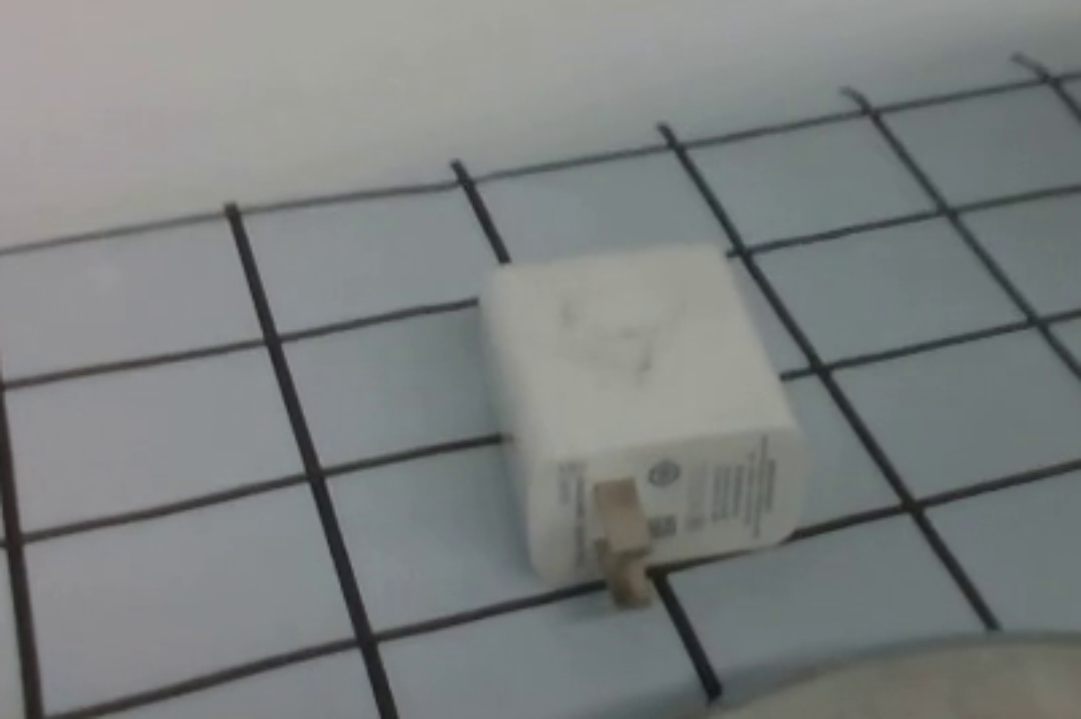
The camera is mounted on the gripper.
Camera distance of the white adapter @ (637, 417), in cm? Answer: About 26.0 cm
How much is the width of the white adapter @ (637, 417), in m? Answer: About 0.046 m
